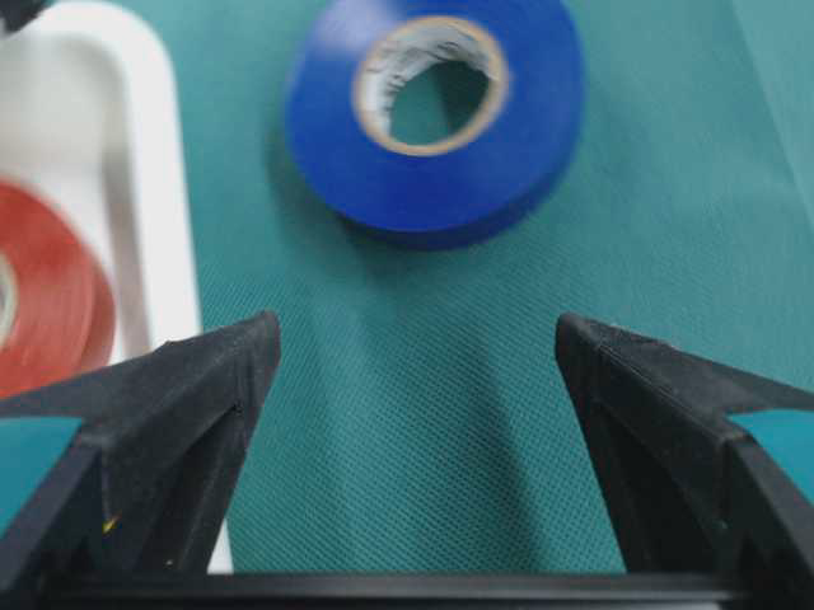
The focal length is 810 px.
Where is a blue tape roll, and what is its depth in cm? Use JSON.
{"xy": [450, 193], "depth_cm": 18.5}
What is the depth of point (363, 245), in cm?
20.8
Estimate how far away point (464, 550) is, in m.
0.186
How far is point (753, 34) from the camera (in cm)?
19.6
